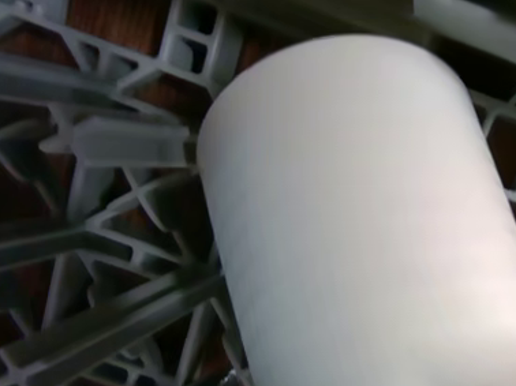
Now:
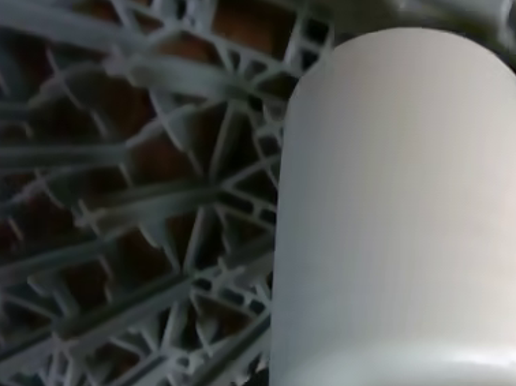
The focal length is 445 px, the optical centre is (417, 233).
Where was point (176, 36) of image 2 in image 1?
[10, 26]
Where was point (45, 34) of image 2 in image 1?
out of view
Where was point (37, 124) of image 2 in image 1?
out of view
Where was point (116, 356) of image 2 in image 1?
out of view
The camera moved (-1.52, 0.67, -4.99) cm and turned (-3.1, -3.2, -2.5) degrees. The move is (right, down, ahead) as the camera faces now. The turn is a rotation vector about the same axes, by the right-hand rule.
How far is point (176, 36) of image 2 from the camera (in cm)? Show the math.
Same point in image 1: (10, 26)
Lens distortion: small
Corrected for the turn = (10, 26) rotated by (3.1, 3.2, 2.5) degrees = (53, -10)
Parallax in x = 53 - 176 = -123 px
Pixels from centre = 53 - 417 = -364 px
Depth = (focal length * move right - pixels from centre * move ahead) / parallax = (445 * (-1.52) - (-364) * (-4.99)) / (-123) = (-676.4 - 1816.36) / (-123) = -2492.76 / (-123) = 20.3 cm
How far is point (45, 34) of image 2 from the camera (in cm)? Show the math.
Same point in image 1: out of view, so can't triangulate
Estimated depth ≈ 15.5 cm
